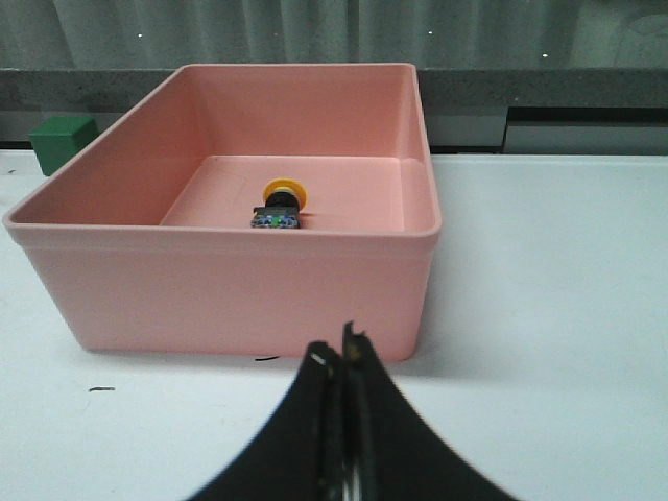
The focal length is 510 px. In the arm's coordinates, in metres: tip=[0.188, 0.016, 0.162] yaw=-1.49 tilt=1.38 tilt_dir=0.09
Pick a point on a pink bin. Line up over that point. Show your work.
Pink bin: pixel (239, 281)
Where the gripper would land: below the image
Offset right in the image ≈ -0.060 m
Offset up in the image ≈ 0.151 m
Image right, in the arm's axes = (cos(yaw), sin(yaw)) = (cos(-1.49), sin(-1.49)) = (0.081, -0.997)
Image up, in the arm's axes = (-sin(yaw), cos(yaw)) = (0.997, 0.081)
Move = offset right * image right + offset up * image up = -0.060 * (0.081, -0.997) + 0.151 * (0.997, 0.081) = (0.146, 0.072) m
Goal = tip + move = (0.188, 0.016) + (0.146, 0.072) = (0.334, 0.088) m
Length of the move = sqrt(0.146^2 + 0.072^2) = 0.163 m
Lined up before moving (within 0.02 m)? 0.163 >= 0.02, so no
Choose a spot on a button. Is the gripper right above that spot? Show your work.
Button: pixel (280, 204)
Where the gripper would land: below the image
Offset right in the image ≈ -0.054 m
Offset up in the image ≈ 0.299 m
Image right, in the arm's axes = (cos(yaw), sin(yaw)) = (cos(-1.49), sin(-1.49)) = (0.081, -0.997)
Image up, in the arm's axes = (-sin(yaw), cos(yaw)) = (0.997, 0.081)
Move = offset right * image right + offset up * image up = -0.054 * (0.081, -0.997) + 0.299 * (0.997, 0.081) = (0.294, 0.078) m
Goal = tip + move = (0.188, 0.016) + (0.294, 0.078) = (0.482, 0.094) m
Length of the move = sqrt(0.294^2 + 0.078^2) = 0.304 m
Lined up (within 0.02 m)? 0.304 >= 0.02, so no
